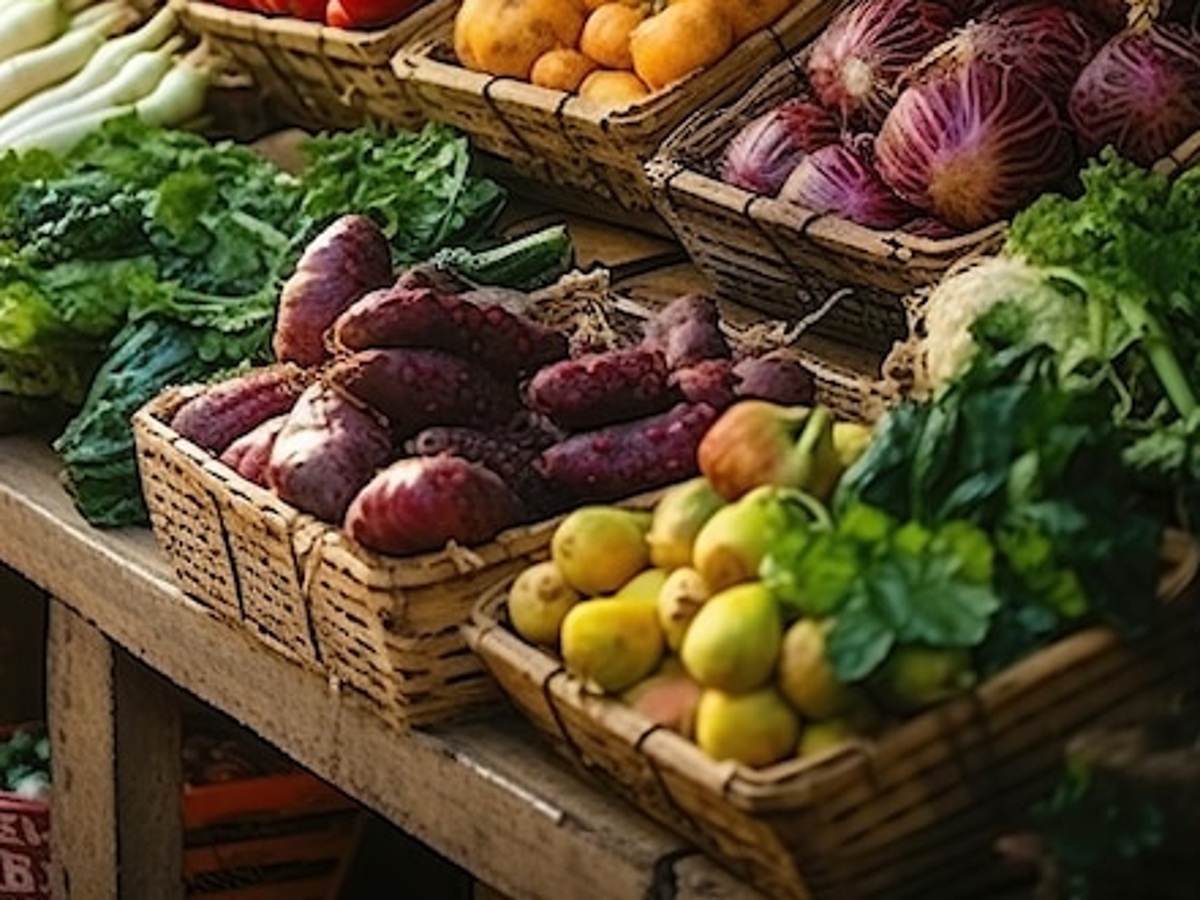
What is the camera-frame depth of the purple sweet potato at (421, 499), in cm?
273.4
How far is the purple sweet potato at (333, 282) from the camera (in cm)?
322.7
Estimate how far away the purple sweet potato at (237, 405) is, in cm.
316.6
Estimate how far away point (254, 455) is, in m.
3.037
